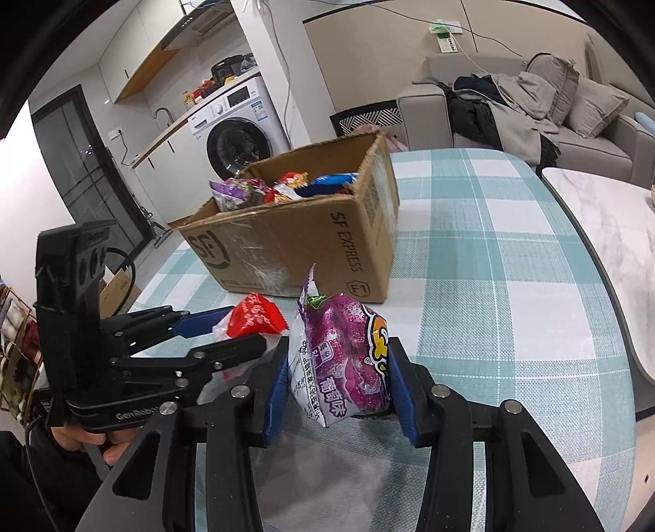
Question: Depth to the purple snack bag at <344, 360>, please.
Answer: 9.3 cm

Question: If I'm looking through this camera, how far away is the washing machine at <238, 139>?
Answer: 126.8 cm

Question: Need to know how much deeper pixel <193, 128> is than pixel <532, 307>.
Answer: 102.4 cm

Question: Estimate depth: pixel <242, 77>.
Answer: 95.1 cm

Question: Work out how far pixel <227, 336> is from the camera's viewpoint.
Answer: 16.4 cm

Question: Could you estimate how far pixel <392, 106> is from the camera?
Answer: 132.3 cm

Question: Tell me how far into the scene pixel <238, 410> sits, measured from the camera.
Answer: 6.7 cm

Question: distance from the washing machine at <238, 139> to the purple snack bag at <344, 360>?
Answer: 160.7 cm

